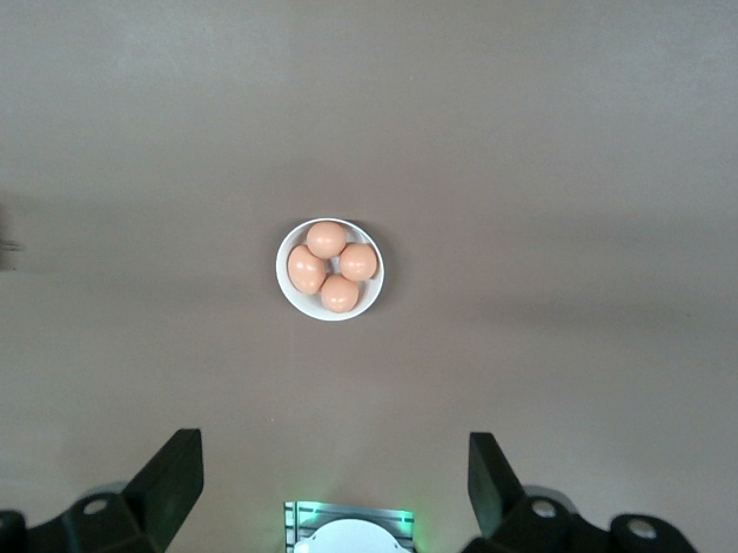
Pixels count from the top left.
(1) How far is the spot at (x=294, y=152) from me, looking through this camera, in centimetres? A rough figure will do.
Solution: 50 centimetres
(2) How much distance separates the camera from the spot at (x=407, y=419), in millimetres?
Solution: 611 millimetres
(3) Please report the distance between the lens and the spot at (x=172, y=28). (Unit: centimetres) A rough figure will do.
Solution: 47 centimetres
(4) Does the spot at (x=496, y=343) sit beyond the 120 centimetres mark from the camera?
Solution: nope
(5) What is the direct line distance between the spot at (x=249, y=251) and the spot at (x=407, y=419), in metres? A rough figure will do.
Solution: 0.30 metres
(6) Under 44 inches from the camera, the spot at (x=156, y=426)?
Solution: yep
